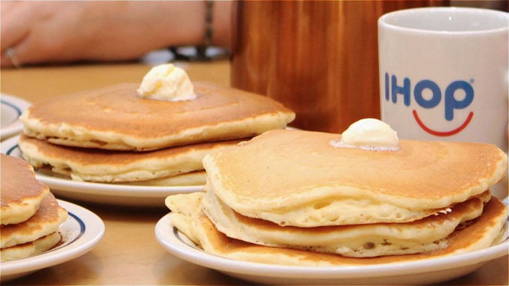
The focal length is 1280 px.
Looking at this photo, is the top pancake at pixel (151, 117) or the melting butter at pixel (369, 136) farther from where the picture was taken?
the top pancake
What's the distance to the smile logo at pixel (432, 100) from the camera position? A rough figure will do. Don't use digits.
sixty-two centimetres
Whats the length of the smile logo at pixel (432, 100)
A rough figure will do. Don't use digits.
four centimetres
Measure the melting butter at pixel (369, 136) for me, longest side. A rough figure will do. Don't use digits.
three centimetres
